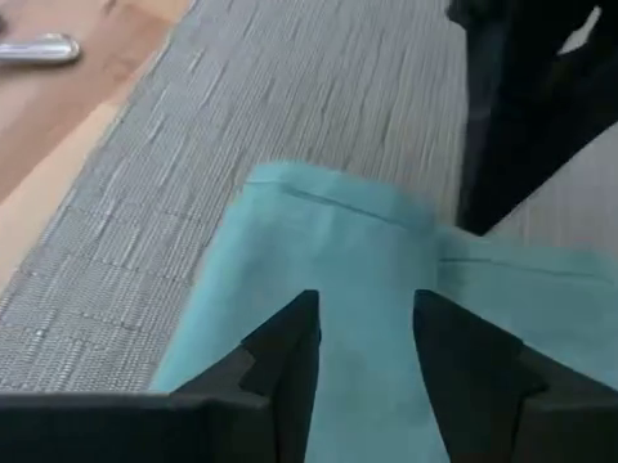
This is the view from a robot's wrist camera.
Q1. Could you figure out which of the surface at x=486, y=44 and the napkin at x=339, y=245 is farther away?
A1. The napkin at x=339, y=245

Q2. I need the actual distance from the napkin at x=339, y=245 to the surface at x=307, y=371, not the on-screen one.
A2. Around 4.0 inches

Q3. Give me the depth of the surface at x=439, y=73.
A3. Around 10.0 inches

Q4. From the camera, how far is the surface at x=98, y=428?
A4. Around 1.4 inches

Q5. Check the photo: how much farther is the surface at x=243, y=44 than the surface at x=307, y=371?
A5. Around 6.6 inches

